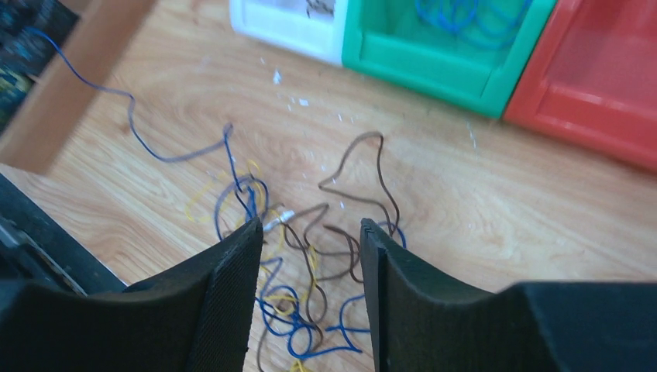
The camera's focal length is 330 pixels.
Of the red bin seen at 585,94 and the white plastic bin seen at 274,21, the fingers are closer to the red bin.
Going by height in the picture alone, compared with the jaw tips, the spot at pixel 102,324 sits lower.
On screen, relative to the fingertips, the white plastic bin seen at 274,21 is higher.
